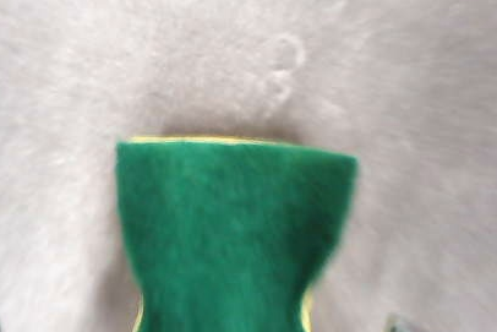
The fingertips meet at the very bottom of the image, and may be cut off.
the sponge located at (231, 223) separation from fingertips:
3 cm
